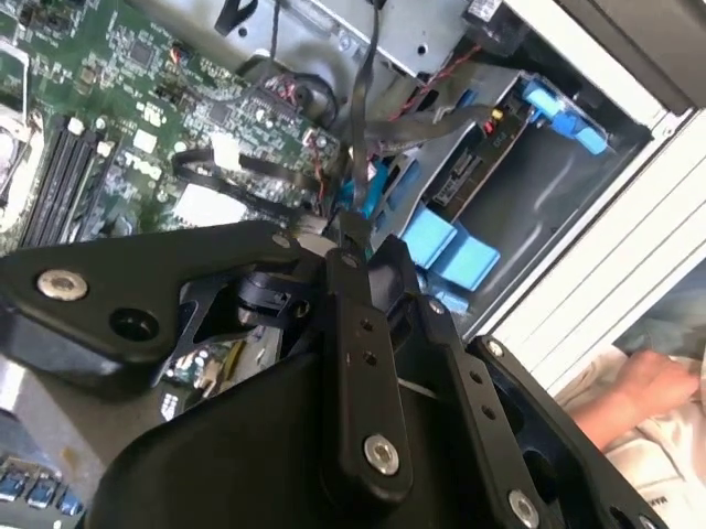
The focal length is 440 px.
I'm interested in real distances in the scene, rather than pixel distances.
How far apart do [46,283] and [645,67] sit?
0.710 ft

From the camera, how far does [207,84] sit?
0.296 m

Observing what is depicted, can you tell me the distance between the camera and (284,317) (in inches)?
4.30

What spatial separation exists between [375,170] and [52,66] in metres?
0.221

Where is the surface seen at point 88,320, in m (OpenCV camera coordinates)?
(-0.039, 0.008, 0.063)

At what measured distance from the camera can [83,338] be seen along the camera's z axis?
0.200 feet

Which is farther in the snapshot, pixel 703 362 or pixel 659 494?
pixel 703 362

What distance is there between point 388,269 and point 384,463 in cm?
8.2

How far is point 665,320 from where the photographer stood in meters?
0.748

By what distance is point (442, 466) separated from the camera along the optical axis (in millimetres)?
76

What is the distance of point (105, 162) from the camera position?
0.304 meters

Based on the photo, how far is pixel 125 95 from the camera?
0.293 metres

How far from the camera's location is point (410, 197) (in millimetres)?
227

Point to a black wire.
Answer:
(360, 100)

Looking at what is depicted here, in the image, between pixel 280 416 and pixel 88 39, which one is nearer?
pixel 280 416

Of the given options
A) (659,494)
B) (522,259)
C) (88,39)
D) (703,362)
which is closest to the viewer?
(522,259)

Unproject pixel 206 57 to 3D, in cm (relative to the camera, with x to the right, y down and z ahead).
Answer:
(-9.7, -13.7, 28.8)

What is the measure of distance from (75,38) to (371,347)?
0.306 m
